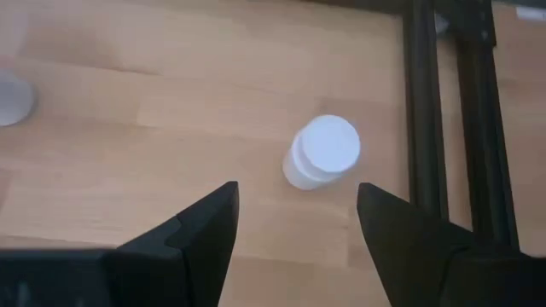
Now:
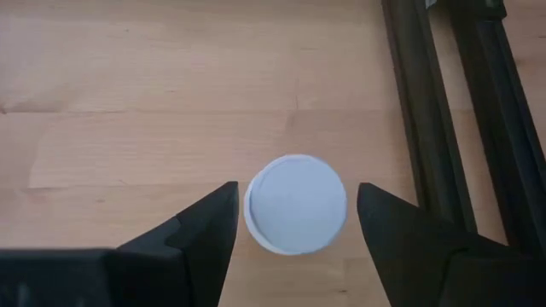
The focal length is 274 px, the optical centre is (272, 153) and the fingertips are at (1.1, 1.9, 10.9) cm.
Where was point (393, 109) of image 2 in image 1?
[400, 105]
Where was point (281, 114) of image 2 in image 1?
[315, 99]
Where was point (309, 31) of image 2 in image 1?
[342, 39]
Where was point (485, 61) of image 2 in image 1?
[475, 79]
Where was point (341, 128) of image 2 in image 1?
[358, 114]
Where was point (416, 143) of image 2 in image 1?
[413, 132]
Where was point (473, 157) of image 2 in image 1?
[454, 152]
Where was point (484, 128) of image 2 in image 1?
[467, 129]
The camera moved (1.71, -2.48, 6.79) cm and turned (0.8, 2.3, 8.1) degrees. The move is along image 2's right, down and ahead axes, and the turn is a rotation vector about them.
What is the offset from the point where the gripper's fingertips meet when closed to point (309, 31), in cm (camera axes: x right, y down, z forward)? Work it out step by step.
Match in image 1: (342, 39)
Lens distortion: small
Corrected for the turn = (342, 39) rotated by (-0.8, -2.3, -8.1) degrees = (314, 37)
Disparity in y = 37 - 31 = 6 px, too small to triangulate
Depth by eye ≈ 20.4 cm
Right of the camera = (x - centre x) * depth / focal length = (309 - 272) * 20.4 / 274 = 2.8 cm
Down from the camera = (y - centre y) * depth / focal length = (31 - 153) * 20.4 / 274 = -9.1 cm
Offset = (right, down, depth) - fingertips = (2.8, -9.1, 20.4) - (1.1, 1.9, 10.9) = (1.7, -11.0, 9.5) cm
Between the fingers? no
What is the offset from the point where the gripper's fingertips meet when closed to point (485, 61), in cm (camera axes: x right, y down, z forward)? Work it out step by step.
Match in image 1: (475, 79)
Lens distortion: small
Corrected for the turn = (475, 79) rotated by (-0.8, -2.3, -8.1) degrees = (446, 59)
Disparity in x = 446 - 485 = -39 px
Pixels from centre = 446 - 272 = 174 px
Depth = (focal length * move right - pixels from centre * move ahead) / disparity = (274 * 1.71 - 174 * 6.79) / (-39) = (468.54 - 1181.46) / (-39) = -712.92 / (-39) = 18.3 cm
Right of the camera ≈ 14.5 cm
Down from the camera ≈ -6.2 cm
Offset = (right, down, depth) - fingertips = (14.5, -6.2, 18.3) - (1.1, 1.9, 10.9) = (13.4, -8.1, 7.4) cm
Between the fingers? no
